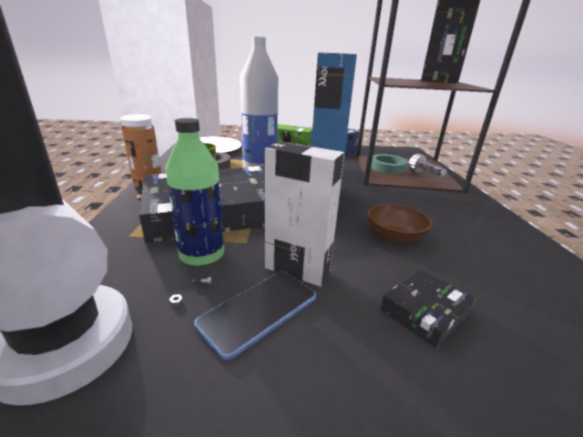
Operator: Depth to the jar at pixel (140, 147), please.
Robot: 65.9 centimeters
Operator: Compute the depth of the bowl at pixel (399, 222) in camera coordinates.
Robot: 59.4 centimeters
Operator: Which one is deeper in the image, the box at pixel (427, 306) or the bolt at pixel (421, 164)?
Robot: the bolt
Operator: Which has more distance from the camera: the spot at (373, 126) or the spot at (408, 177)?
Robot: the spot at (408, 177)
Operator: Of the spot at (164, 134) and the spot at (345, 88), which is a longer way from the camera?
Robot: the spot at (164, 134)
